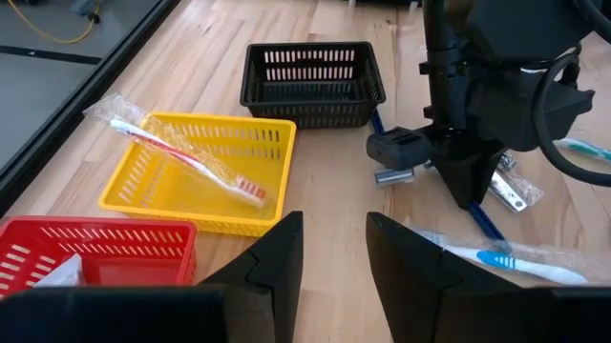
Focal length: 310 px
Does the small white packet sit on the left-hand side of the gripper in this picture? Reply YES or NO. YES
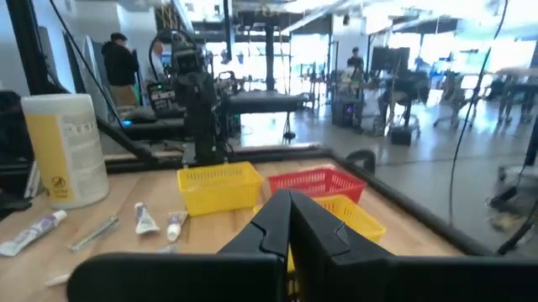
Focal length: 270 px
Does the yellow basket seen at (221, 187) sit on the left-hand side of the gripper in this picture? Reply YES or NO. YES
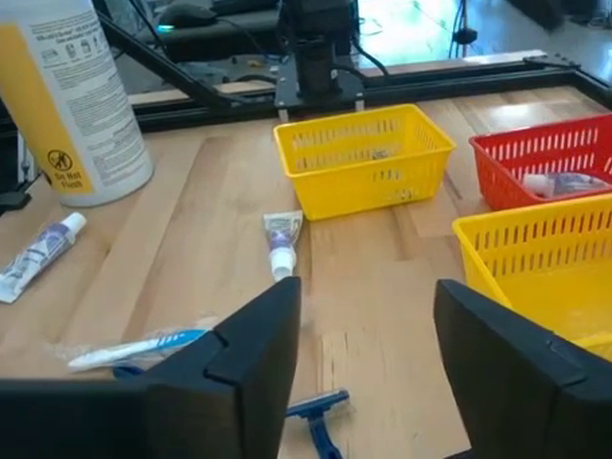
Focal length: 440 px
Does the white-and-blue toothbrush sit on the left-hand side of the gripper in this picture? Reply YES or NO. YES
